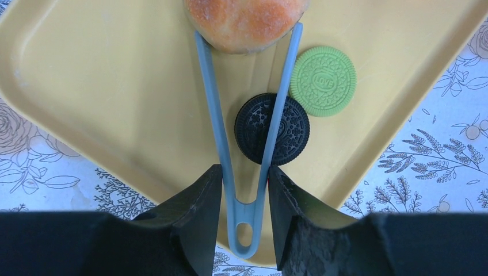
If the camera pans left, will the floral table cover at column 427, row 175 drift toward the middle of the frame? No
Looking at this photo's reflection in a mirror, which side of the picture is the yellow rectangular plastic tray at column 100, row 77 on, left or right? Right
